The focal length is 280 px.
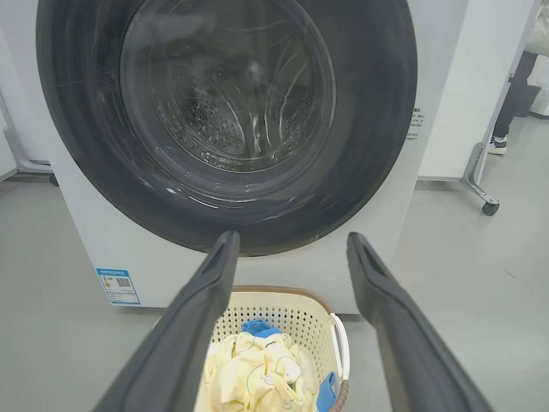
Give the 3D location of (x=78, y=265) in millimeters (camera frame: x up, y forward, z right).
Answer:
(-162, 785, -528)

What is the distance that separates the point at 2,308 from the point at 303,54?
84.7cm

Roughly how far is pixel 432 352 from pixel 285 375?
1.424 ft

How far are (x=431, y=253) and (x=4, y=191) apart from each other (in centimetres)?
160.7

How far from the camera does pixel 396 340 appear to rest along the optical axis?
0.218ft

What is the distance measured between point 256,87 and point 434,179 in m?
1.033

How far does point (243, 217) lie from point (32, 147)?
3.809ft

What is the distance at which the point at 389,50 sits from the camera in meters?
0.309

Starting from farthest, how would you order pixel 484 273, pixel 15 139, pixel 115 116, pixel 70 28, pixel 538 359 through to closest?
pixel 15 139 > pixel 484 273 > pixel 538 359 > pixel 115 116 > pixel 70 28

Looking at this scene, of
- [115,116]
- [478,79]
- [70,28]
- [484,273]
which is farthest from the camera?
[478,79]

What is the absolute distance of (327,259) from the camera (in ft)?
1.756

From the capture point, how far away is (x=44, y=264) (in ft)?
2.581

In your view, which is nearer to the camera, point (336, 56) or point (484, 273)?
point (336, 56)

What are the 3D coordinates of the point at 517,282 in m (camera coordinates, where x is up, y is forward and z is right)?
(-0.215, 0.743, 0.679)

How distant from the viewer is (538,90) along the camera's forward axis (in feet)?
8.322

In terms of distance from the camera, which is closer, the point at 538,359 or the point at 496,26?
the point at 538,359

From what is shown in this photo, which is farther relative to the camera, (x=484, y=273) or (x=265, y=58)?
(x=484, y=273)

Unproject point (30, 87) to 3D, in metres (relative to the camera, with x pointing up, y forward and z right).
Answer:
(0.164, 0.391, -0.337)

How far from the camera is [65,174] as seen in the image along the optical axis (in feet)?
1.525

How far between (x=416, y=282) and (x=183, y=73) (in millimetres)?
729

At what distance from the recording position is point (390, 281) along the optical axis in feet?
0.262

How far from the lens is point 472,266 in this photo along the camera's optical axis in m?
0.797

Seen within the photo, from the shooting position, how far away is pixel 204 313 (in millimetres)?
80
